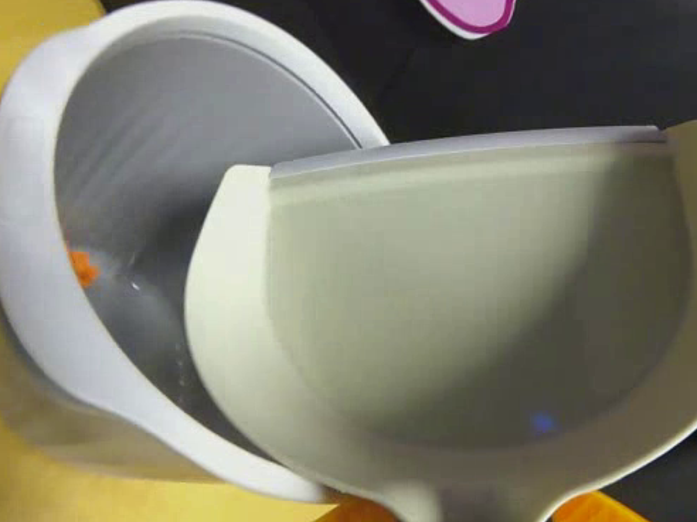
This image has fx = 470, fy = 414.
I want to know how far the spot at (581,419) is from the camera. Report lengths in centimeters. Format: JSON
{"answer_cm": 12.7}
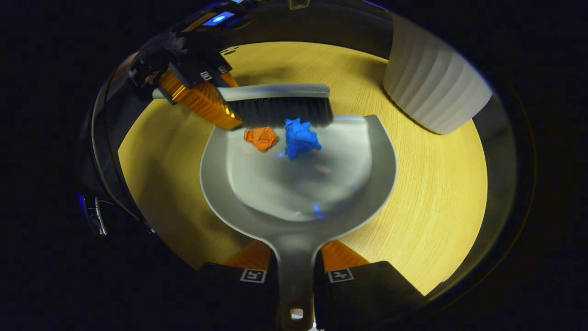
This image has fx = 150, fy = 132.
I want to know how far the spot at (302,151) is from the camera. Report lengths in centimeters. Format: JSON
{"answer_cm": 16.7}
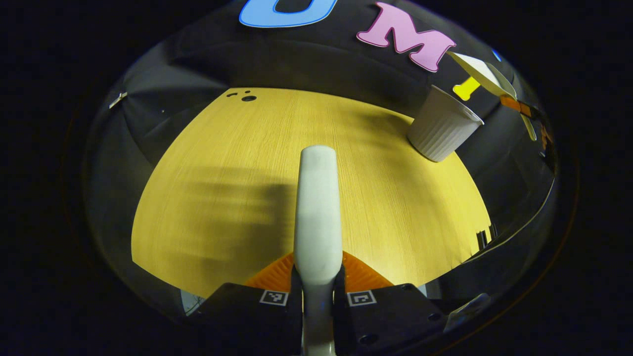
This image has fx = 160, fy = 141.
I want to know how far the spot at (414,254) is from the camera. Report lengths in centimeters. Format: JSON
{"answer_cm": 20.2}
